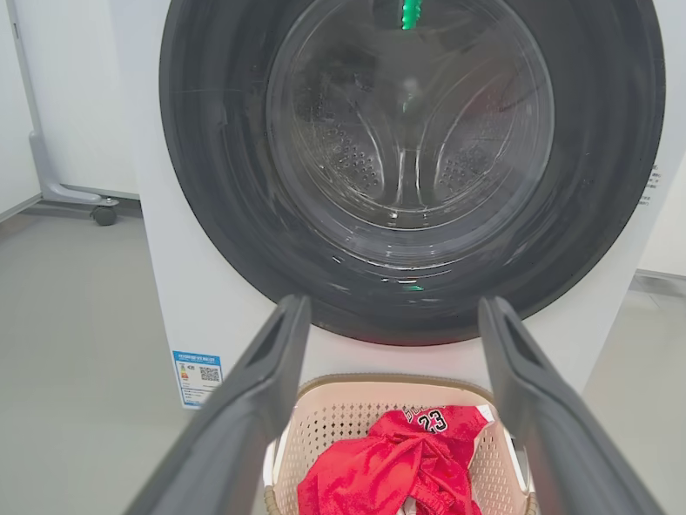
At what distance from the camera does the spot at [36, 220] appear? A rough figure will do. Roughly 47 in.
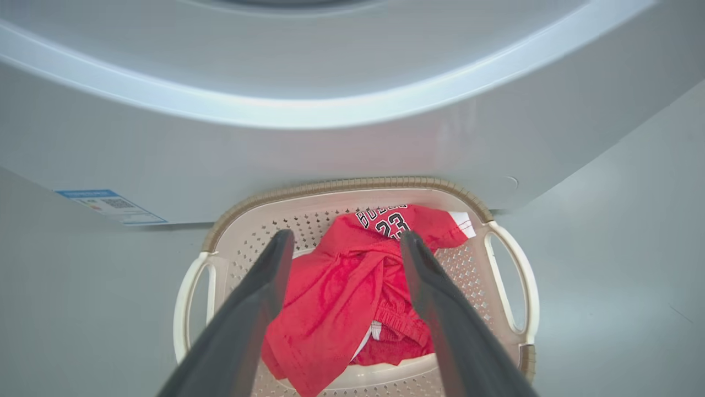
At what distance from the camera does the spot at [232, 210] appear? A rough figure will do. Roughly 10 in.
